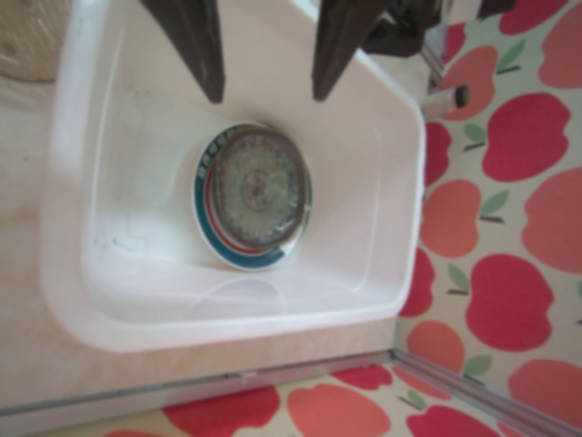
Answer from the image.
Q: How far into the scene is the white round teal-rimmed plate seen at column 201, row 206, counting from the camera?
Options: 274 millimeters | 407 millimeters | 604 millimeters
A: 274 millimeters
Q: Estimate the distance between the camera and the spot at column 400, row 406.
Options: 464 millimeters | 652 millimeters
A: 464 millimeters
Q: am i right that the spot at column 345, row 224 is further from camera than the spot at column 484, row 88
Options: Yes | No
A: No
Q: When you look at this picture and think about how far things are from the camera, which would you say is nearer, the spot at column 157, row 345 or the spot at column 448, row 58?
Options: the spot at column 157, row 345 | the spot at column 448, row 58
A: the spot at column 157, row 345
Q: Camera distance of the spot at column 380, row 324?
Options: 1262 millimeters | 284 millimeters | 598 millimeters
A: 598 millimeters
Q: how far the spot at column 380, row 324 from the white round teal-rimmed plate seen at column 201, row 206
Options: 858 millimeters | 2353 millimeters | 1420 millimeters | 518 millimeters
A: 518 millimeters
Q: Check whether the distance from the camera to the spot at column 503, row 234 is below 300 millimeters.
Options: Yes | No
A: No
